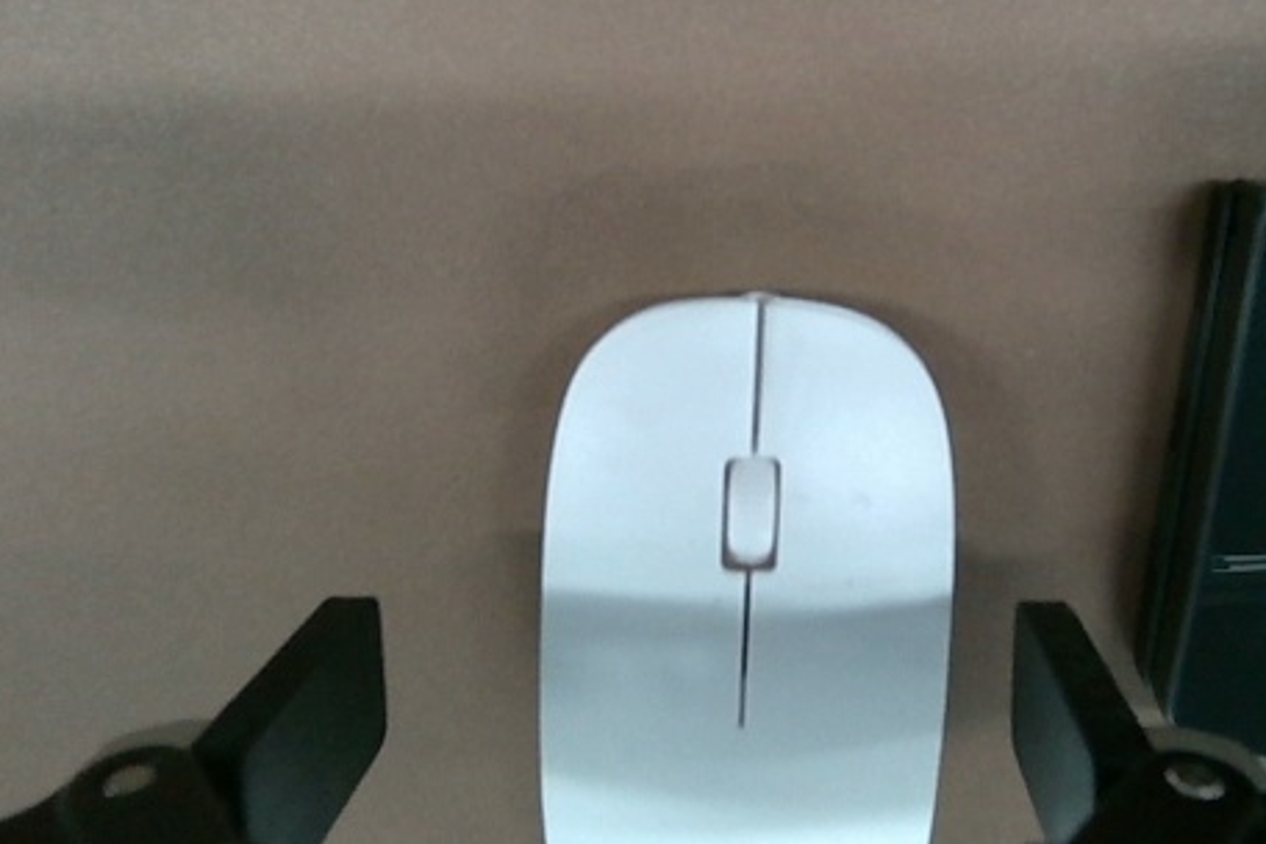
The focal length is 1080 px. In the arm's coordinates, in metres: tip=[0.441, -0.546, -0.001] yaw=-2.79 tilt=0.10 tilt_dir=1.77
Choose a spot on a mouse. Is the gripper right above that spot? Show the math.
Mouse: at (748, 601)
Spot straight below the gripper: (699, 671)
Error right in the picture ≈ 0.009 m
Error up in the picture ≈ 0.021 m
Picture right, in the arm's axes = (cos(yaw), sin(yaw)) = (cos(-2.79), sin(-2.79)) = (-0.939, -0.344)
Picture up, in the arm's axes = (-sin(yaw), cos(yaw)) = (0.344, -0.939)
Move = error right * picture right + error up * picture up = 0.009 * (-0.939, -0.344) + 0.021 * (0.344, -0.939) = (-0.001, -0.023) m
Goal = tip + move = (0.441, -0.546) + (-0.001, -0.023) = (0.440, -0.569) m
Length of the move = sqrt((-0.001)^2 + (-0.023)^2) = 0.023 m
Lined up (within 0.02 m)? 0.023 >= 0.02, so no
